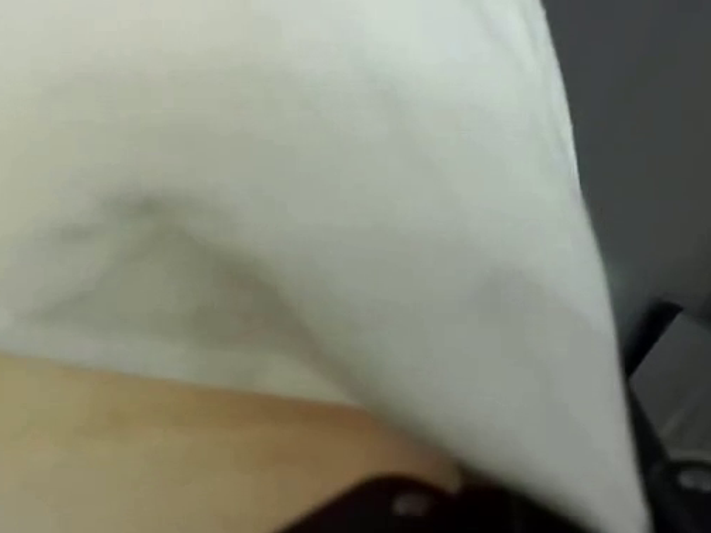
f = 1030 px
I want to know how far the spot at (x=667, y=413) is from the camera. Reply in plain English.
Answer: Looking through the camera, the spot at (x=667, y=413) is about 208.4 centimetres away.
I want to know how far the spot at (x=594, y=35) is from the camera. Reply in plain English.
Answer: Looking through the camera, the spot at (x=594, y=35) is about 164.0 centimetres away.
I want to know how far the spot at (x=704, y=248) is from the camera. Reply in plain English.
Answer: Looking through the camera, the spot at (x=704, y=248) is about 208.4 centimetres away.
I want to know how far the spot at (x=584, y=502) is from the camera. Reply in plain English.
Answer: Looking through the camera, the spot at (x=584, y=502) is about 11.5 centimetres away.
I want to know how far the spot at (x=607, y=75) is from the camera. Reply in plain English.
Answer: Looking through the camera, the spot at (x=607, y=75) is about 169.7 centimetres away.
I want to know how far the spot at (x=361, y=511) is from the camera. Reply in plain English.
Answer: Looking through the camera, the spot at (x=361, y=511) is about 11.5 centimetres away.
